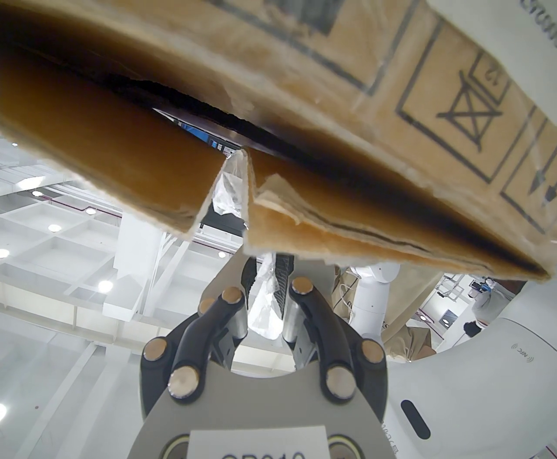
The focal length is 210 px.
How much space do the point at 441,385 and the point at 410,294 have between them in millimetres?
454

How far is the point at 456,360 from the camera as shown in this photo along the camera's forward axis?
0.385 m

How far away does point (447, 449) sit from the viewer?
0.305m

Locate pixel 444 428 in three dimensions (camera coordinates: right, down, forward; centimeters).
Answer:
(29.4, 33.5, 32.7)

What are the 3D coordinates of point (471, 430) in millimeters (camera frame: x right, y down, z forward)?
(326, 324, 305)

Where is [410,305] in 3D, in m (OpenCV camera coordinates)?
(0.523, 0.286, 0.788)

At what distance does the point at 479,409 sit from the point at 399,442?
0.146 m

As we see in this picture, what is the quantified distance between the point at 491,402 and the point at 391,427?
17.3 centimetres

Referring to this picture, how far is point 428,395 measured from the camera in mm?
374

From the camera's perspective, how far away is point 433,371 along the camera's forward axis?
1.303 ft

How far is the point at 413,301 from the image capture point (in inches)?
30.55

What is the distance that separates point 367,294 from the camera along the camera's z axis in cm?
57.0

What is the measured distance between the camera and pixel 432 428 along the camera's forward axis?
336mm

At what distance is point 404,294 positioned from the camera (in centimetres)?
78.0

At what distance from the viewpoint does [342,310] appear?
88.3 centimetres

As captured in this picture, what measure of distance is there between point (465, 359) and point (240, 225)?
747 millimetres
